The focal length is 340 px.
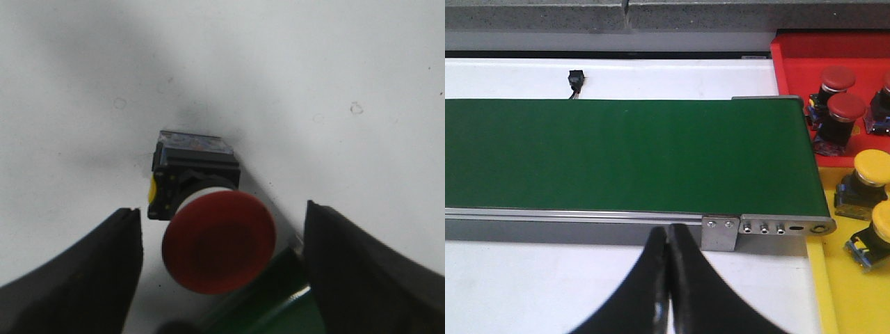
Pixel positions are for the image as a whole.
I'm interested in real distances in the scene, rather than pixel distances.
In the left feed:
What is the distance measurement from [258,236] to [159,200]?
4.8 centimetres

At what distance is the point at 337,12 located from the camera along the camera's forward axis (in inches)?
6.75

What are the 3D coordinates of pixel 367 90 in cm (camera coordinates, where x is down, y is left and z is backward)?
(-3.5, -8.0, -19.2)

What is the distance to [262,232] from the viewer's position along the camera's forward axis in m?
0.113

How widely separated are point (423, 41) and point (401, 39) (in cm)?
1.5

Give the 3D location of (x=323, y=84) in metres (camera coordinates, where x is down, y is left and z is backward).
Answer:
(-0.037, -0.054, -0.184)

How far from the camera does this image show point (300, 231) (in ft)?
0.714

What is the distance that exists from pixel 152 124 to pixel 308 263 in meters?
0.097

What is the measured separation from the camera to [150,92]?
0.163 metres

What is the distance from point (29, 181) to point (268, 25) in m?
0.135

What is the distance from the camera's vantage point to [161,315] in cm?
21.3

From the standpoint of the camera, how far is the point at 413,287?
2.70 inches

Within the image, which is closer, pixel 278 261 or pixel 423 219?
pixel 278 261

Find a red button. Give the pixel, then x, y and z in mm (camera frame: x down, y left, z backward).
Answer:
(219, 240), at (28, 1, -109)

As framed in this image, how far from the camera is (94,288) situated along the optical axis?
7.6cm

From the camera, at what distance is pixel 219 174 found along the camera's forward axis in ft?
0.474

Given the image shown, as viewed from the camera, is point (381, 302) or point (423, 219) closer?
point (381, 302)

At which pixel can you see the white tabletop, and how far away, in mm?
[313,63], 178 mm
